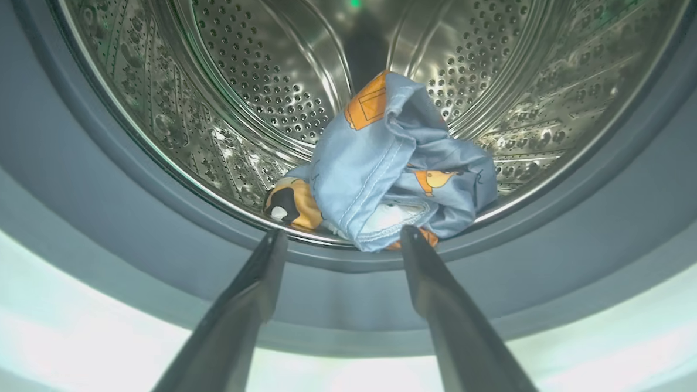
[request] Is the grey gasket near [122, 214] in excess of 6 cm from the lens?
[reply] yes
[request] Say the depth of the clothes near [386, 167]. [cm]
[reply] 16.5 cm
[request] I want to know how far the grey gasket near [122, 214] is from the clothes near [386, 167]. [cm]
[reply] 13.1 cm
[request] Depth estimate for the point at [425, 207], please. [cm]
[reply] 17.7 cm
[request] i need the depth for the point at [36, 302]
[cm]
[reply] 12.1 cm
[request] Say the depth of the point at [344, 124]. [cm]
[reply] 17.5 cm
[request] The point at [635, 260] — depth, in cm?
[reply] 11.4 cm
